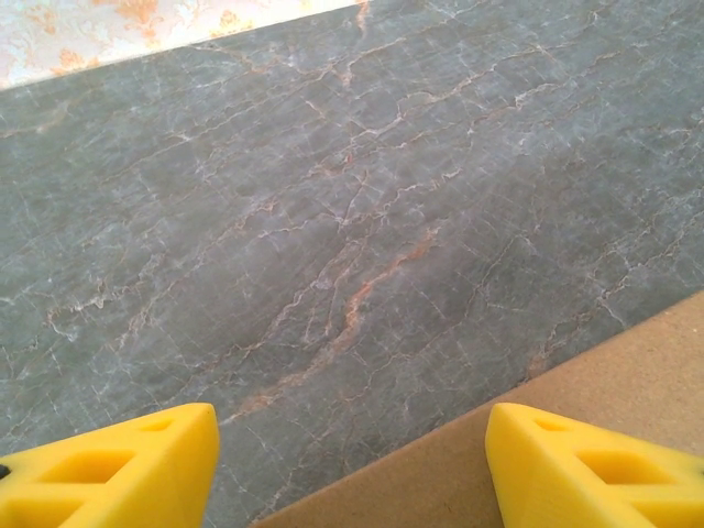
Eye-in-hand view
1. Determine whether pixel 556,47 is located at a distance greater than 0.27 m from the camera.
yep
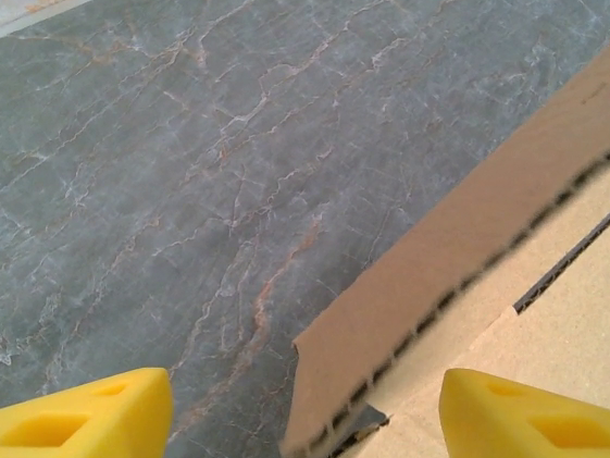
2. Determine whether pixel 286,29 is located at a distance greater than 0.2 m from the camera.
yep
